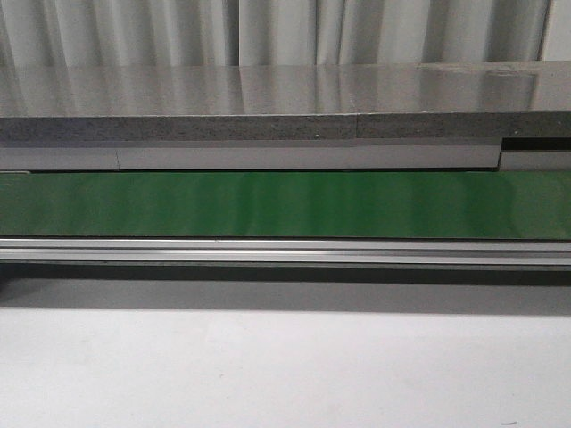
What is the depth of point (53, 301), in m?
0.392
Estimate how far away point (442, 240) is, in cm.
35.2
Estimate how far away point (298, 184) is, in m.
0.460
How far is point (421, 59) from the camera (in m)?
1.207
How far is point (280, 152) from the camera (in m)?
0.690
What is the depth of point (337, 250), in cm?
36.1
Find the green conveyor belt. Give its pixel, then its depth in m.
(526, 204), 0.398 m
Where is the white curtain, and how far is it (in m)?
(34, 33), 1.261 m
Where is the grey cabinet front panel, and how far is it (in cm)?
(377, 154), 67.9 cm
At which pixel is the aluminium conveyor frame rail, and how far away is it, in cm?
(354, 251), 36.0 cm
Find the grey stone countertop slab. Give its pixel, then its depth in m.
(182, 102), 1.290 m
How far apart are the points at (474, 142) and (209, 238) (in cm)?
48.5
